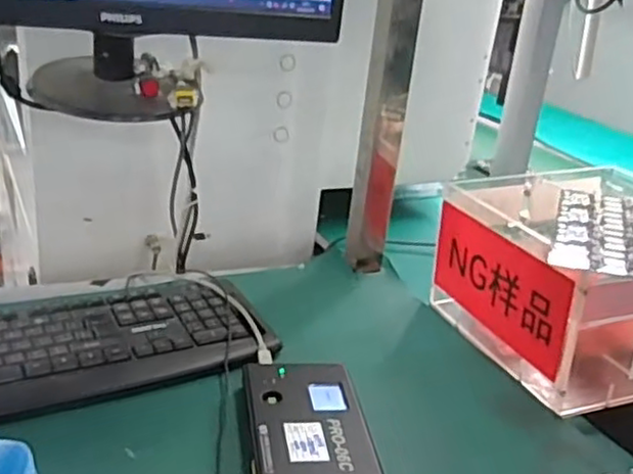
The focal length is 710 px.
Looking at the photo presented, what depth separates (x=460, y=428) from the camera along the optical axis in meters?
0.648

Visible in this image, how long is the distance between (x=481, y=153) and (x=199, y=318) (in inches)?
36.16

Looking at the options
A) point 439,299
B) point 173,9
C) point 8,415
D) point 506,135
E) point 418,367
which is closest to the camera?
point 8,415

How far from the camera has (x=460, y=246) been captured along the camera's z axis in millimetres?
820

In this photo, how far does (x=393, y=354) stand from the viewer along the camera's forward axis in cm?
76.1

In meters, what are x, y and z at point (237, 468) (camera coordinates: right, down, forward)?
(-0.063, 0.186, 0.558)

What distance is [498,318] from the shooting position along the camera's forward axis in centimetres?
76.8

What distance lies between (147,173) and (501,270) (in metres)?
0.479

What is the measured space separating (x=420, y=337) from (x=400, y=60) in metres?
0.319

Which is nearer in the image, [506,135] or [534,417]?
[534,417]

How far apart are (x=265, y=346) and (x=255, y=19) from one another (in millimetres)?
318

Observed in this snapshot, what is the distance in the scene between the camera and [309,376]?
64.3 centimetres

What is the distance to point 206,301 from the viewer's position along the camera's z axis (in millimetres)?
752

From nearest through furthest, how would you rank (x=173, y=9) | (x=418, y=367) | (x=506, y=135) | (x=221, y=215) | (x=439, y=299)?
(x=173, y=9)
(x=418, y=367)
(x=439, y=299)
(x=221, y=215)
(x=506, y=135)

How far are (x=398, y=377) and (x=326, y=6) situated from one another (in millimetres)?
379

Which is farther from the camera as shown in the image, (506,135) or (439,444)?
(506,135)

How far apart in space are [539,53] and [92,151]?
65.8 cm

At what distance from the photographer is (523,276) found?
2.366ft

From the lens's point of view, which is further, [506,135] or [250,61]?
[506,135]

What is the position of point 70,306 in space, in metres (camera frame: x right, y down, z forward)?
(-0.252, 0.072, 0.712)

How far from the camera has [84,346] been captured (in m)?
0.654

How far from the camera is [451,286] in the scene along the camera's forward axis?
846 mm

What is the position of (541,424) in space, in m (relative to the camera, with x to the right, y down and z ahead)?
(0.209, 0.175, 0.658)
